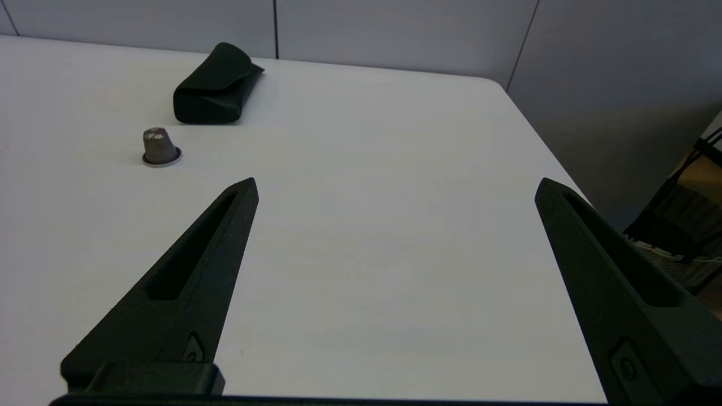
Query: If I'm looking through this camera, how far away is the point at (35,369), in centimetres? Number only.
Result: 19.0
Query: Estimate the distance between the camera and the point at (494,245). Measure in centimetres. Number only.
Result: 29.4
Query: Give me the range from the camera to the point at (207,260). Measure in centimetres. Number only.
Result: 8.8
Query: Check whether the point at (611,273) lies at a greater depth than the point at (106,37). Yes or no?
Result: no
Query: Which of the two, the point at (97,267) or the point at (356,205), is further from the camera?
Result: point at (356,205)
